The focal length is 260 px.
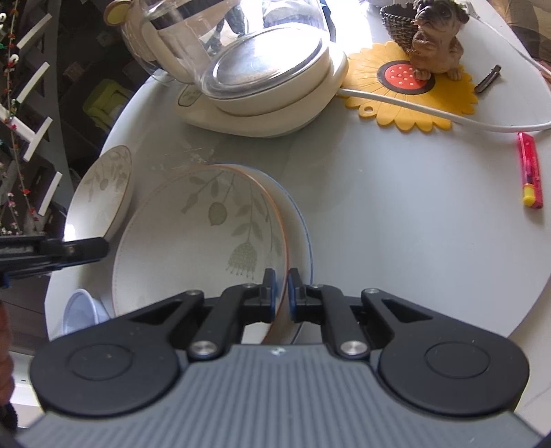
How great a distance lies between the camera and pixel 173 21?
0.482ft

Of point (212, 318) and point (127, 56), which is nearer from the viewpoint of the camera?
point (212, 318)

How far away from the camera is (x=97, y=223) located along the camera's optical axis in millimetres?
333

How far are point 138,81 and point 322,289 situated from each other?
2278 mm

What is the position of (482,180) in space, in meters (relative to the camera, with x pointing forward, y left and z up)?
(0.174, -0.182, 0.029)

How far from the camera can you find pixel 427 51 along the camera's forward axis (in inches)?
7.89

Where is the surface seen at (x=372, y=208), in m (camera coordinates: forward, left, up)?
(0.202, -0.077, 0.004)

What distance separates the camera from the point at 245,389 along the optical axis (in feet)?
0.139

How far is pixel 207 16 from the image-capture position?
14.8 centimetres

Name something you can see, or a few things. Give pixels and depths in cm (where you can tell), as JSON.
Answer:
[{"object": "kettle", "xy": [262, 69], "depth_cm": 22.7}, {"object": "round white dining table", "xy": [396, 214], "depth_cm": 19.3}, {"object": "leaf-patterned bowl", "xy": [200, 241], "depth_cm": 22.1}, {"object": "brown dog figurine", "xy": [436, 38], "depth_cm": 17.9}, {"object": "yellow sunflower-shaped silicone mat", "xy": [389, 90], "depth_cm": 24.4}, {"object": "red plastic lighter", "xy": [529, 169]}]

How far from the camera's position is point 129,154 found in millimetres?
323

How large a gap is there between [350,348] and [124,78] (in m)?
2.438

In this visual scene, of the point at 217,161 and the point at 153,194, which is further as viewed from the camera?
the point at 217,161

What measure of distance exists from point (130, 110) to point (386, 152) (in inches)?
20.93

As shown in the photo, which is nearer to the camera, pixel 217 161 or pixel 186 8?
pixel 186 8

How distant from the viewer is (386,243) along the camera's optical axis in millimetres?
186

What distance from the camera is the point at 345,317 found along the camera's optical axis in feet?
0.234

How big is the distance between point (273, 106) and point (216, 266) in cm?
15.8
